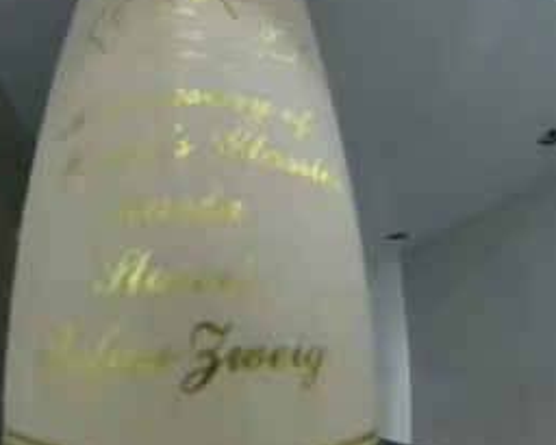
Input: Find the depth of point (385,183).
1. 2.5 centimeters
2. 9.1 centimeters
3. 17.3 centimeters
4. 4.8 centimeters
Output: 3
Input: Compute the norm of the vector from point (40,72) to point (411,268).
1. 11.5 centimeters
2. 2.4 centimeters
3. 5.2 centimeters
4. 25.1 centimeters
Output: 4
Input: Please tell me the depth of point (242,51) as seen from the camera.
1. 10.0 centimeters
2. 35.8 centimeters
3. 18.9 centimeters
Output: 1
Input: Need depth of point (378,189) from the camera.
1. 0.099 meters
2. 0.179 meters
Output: 2
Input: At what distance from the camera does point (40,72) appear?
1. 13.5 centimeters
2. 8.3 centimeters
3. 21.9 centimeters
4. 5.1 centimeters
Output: 2
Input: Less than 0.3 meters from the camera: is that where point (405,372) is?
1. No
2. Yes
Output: 2
